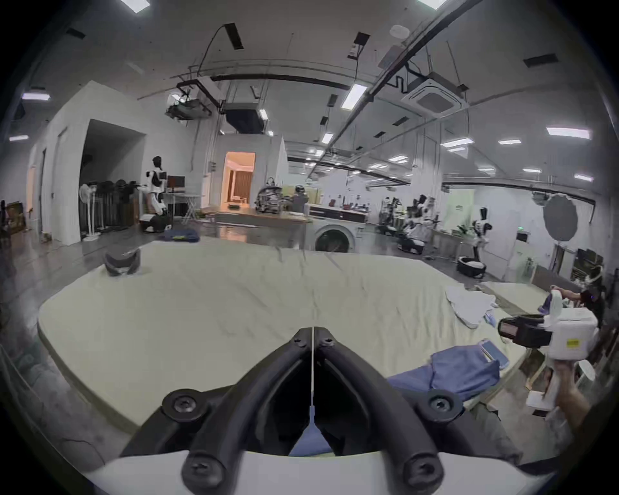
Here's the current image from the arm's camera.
[request] What depth would a depth sensor at the camera report for pixel (x=437, y=170)?
[reply] 5.77 metres, roughly.
[request] Which is nearer to us in this shot, pixel (x=470, y=233) or pixel (x=330, y=311)?
[reply] Pixel (x=330, y=311) is closest.
[request] Looking at this photo, what's the depth of pixel (x=237, y=137)?
[reply] The depth is 5.62 metres.
[request] What's the range from the camera to pixel (x=434, y=149)?
[reply] Close to 5.56 metres.
[request] Which is further into the scene, pixel (x=357, y=92) or pixel (x=238, y=209)?
[reply] It's pixel (x=357, y=92).
